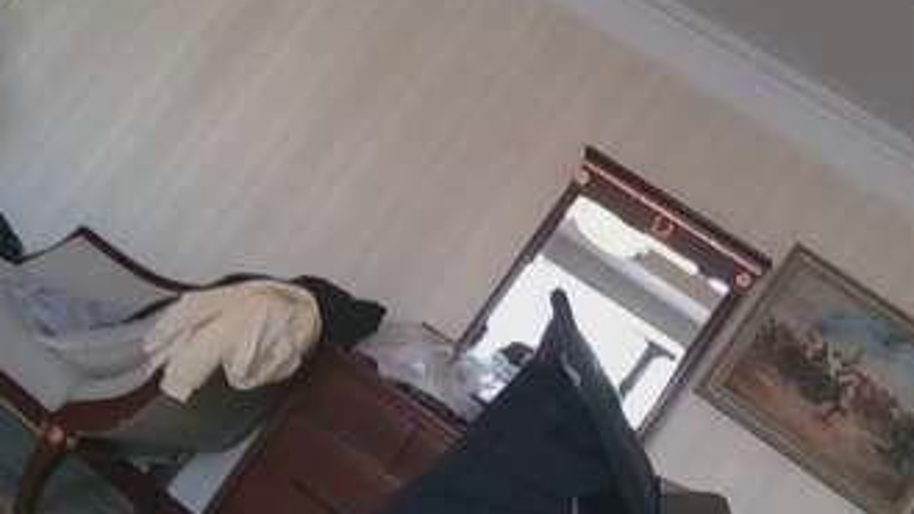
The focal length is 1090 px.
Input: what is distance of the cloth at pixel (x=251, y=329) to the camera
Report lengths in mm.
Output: 3057 mm
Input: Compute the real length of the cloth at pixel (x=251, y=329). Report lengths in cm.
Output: 48.7 cm
